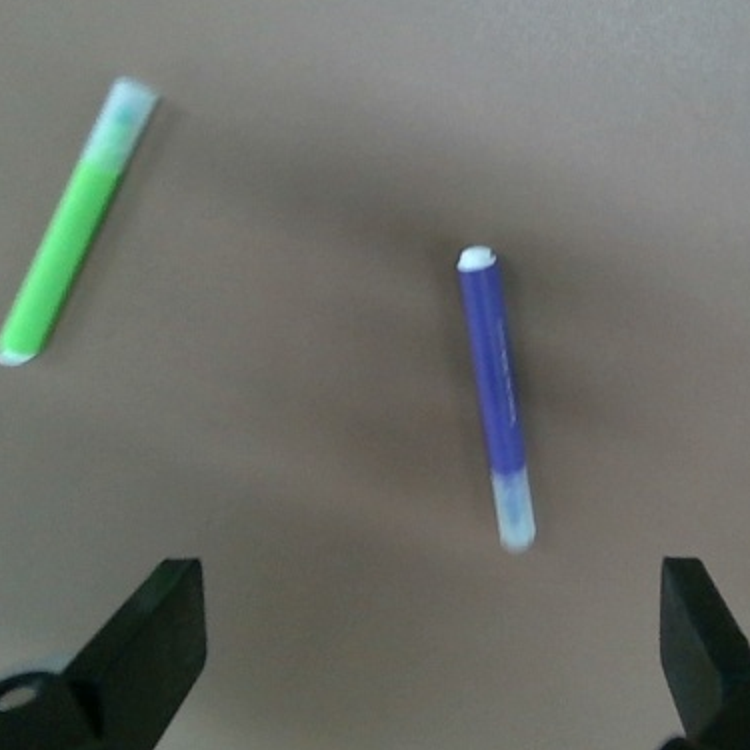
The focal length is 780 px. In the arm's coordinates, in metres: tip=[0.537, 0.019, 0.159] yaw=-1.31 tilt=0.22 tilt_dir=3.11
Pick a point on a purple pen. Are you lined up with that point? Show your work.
Purple pen: at (479, 265)
Spot straight below the gripper: (480, 323)
Error right in the image ~ -0.001 m
Error up in the image ~ 0.024 m
Image right, in the arm's axes = (cos(yaw), sin(yaw)) = (cos(-1.31), sin(-1.31)) = (0.258, -0.966)
Image up, in the arm's axes = (-sin(yaw), cos(yaw)) = (0.966, 0.258)
Move = error right * image right + error up * image up = -0.001 * (0.258, -0.966) + 0.024 * (0.966, 0.258) = (0.023, 0.007) m
Target = tip + move = (0.537, 0.019) + (0.023, 0.007) = (0.560, 0.026) m
Distance to move = sqrt(0.023**2 + 0.007**2) = 0.024 m
Lined up (within 0.02 m)? 0.024 >= 0.02, so no
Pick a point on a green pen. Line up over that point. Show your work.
Green pen: at (131, 103)
Spot straight below the gripper: (480, 323)
Error right in the image ~ -0.137 m
Error up in the image ~ 0.088 m
Image right, in the arm's axes = (cos(yaw), sin(yaw)) = (cos(-1.31), sin(-1.31)) = (0.258, -0.966)
Image up, in the arm's axes = (-sin(yaw), cos(yaw)) = (0.966, 0.258)
Move = error right * image right + error up * image up = -0.137 * (0.258, -0.966) + 0.088 * (0.966, 0.258) = (0.050, 0.155) m
Target = tip + move = (0.537, 0.019) + (0.050, 0.155) = (0.587, 0.174) m
Distance to move = sqrt(0.050**2 + 0.155**2) = 0.163 m
Already lined up (within 0.02 m)? 0.163 >= 0.02, so no
